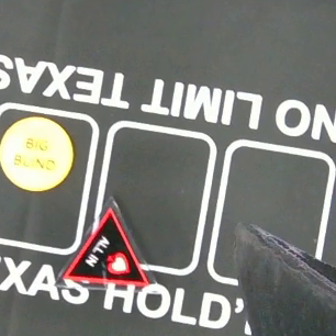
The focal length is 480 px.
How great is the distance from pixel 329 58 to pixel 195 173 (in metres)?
0.12

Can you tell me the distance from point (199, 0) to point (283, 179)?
131mm

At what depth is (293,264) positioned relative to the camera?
0.369ft

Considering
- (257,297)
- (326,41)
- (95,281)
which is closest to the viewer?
(257,297)

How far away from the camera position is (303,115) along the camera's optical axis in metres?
0.33

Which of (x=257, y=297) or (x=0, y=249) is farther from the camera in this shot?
(x=0, y=249)

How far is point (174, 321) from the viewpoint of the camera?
0.32 metres

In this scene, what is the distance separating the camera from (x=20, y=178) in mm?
309

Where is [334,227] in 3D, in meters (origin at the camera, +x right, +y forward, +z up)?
(0.107, 0.330, -0.039)

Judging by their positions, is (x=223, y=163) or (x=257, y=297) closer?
(x=257, y=297)

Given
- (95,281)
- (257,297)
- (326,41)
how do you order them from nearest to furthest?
(257,297)
(95,281)
(326,41)

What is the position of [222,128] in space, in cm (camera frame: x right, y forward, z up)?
(3.4, 32.5, 2.6)

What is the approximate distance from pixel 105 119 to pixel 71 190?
53mm

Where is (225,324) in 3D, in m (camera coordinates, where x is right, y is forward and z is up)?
(0.037, 0.323, -0.104)

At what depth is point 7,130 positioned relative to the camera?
0.31m

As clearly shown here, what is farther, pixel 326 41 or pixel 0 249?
pixel 326 41

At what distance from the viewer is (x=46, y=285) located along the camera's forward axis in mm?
313

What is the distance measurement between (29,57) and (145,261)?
158 mm

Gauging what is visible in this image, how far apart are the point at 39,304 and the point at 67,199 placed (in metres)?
0.07

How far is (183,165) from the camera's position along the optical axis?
32.2 cm

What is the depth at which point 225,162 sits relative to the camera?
1.065ft

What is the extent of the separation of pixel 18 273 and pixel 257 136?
18.4cm

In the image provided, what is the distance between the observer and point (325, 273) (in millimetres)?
107
